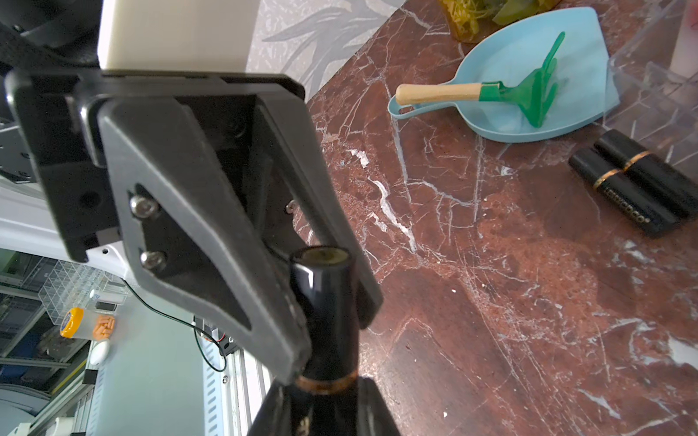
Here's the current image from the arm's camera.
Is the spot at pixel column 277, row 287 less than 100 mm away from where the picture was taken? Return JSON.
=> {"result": true}
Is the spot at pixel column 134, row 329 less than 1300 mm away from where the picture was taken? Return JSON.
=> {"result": true}
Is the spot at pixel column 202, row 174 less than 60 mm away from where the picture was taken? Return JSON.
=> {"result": false}
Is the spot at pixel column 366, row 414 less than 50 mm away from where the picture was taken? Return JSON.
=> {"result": false}
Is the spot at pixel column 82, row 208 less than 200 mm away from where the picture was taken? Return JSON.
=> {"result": true}
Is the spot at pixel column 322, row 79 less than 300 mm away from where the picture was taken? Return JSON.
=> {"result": false}
